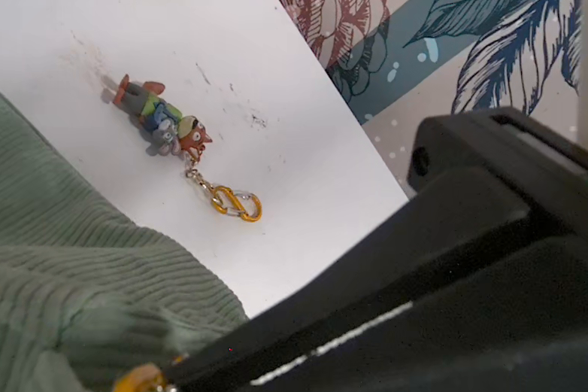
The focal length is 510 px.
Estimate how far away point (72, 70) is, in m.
0.356
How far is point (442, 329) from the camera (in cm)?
8.5
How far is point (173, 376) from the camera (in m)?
0.096
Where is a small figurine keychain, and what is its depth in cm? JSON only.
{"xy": [175, 132], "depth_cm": 38.0}
